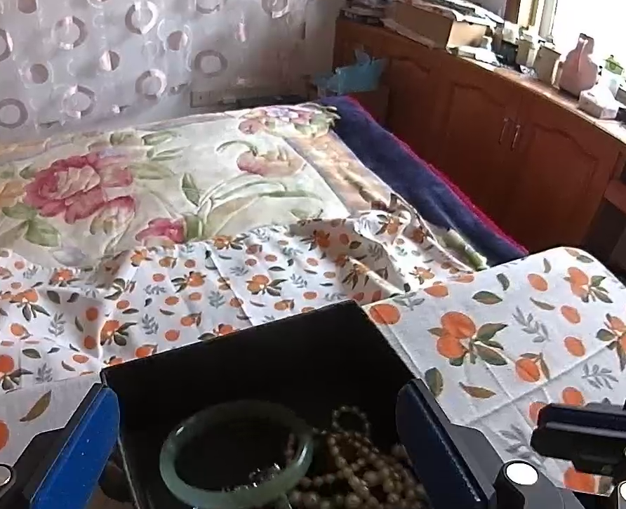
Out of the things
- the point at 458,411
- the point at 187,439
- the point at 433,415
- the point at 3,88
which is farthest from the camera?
the point at 3,88

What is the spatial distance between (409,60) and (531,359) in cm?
166.8

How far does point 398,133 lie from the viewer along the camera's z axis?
1.86 metres

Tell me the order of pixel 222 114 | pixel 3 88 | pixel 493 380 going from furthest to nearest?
pixel 3 88
pixel 222 114
pixel 493 380

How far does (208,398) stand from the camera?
0.20 meters

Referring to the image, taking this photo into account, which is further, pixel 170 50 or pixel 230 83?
pixel 230 83

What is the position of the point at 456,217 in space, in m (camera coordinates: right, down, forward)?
(0.328, -0.084, 0.944)

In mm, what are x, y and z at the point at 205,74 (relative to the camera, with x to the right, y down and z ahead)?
(-480, -843, 1843)

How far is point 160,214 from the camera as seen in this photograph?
2.695 feet

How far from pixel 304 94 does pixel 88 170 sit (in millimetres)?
1368

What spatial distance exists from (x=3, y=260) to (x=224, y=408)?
2.166 feet

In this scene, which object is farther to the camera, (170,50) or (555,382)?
(170,50)

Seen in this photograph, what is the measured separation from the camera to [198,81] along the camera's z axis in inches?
73.01

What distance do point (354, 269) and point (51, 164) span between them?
0.81m

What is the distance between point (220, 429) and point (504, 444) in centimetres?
16.4

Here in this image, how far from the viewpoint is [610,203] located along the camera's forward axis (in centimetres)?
111.4

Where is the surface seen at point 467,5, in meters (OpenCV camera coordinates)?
(0.635, -0.977, 1.425)

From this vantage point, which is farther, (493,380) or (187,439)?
(493,380)

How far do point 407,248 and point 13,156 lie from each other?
1.03 m

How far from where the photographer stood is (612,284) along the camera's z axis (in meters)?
0.36

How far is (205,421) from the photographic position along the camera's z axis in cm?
19.8

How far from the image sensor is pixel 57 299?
0.55 meters

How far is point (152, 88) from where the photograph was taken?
5.781 feet
